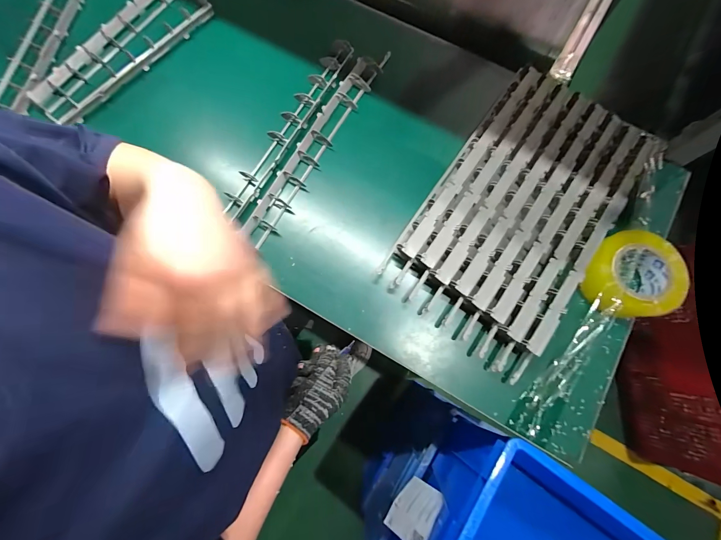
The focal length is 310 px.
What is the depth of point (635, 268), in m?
0.450
